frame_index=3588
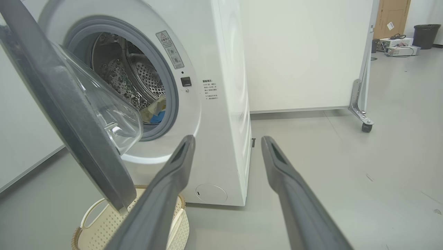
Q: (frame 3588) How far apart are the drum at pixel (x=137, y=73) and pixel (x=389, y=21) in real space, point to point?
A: approx. 137.5 in
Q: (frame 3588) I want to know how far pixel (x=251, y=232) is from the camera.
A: approx. 21.2 in
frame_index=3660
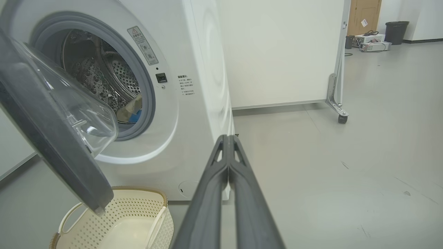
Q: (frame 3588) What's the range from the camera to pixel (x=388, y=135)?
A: approx. 32.0 in
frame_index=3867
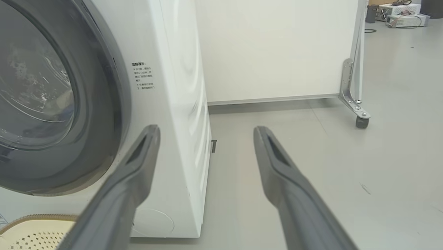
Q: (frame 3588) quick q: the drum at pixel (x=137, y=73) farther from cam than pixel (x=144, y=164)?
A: yes
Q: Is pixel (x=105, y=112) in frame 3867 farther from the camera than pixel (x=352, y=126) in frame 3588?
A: no
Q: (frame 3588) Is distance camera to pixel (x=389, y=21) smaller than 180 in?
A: yes
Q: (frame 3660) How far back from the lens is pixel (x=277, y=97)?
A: approx. 39.9 in
